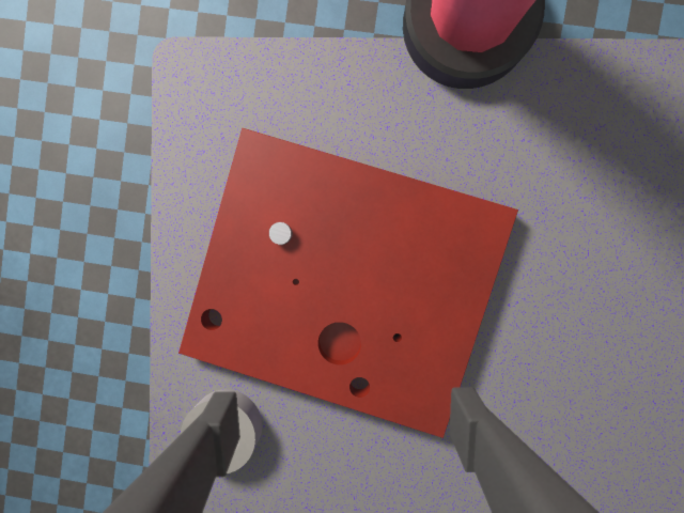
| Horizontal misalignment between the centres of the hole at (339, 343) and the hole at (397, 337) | 0.040 meters |
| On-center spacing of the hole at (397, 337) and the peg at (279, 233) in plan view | 0.108 meters |
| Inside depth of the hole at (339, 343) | 0.010 meters |
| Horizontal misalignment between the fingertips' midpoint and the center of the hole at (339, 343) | 0.023 meters |
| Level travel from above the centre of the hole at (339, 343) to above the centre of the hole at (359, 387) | 0.034 meters |
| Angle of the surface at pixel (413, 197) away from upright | 90 degrees |
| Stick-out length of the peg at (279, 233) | 0.007 meters |
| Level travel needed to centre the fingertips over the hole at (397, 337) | 0.034 meters |
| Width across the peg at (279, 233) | 0.015 meters |
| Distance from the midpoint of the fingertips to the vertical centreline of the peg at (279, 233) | 0.075 meters |
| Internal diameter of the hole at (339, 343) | 0.030 meters |
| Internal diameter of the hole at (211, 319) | 0.016 meters |
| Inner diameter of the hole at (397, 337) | 0.006 meters |
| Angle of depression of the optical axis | 86 degrees |
